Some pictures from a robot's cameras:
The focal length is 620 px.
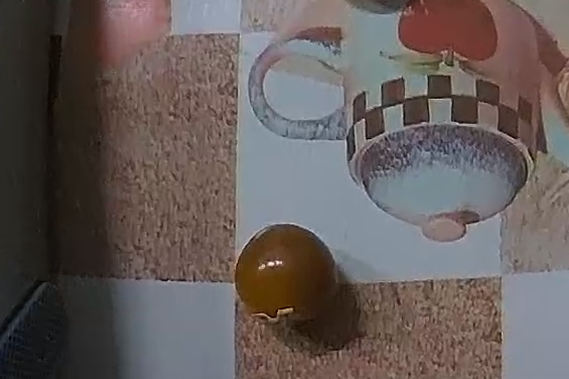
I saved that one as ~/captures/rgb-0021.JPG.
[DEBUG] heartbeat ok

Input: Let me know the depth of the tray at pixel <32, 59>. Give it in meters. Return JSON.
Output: {"result_m": 0.147}
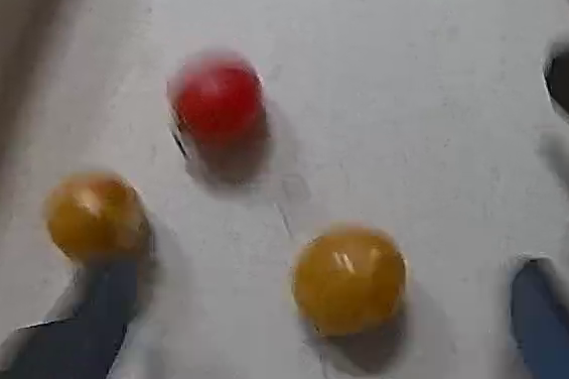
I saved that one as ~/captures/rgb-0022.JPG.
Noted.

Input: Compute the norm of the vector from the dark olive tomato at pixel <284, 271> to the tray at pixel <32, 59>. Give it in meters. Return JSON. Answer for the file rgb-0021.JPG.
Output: {"result_m": 0.083}
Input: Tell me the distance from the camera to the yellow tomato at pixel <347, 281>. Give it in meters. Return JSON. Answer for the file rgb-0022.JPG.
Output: {"result_m": 0.119}
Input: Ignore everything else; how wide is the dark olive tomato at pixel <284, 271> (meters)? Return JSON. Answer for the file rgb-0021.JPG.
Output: {"result_m": 0.023}
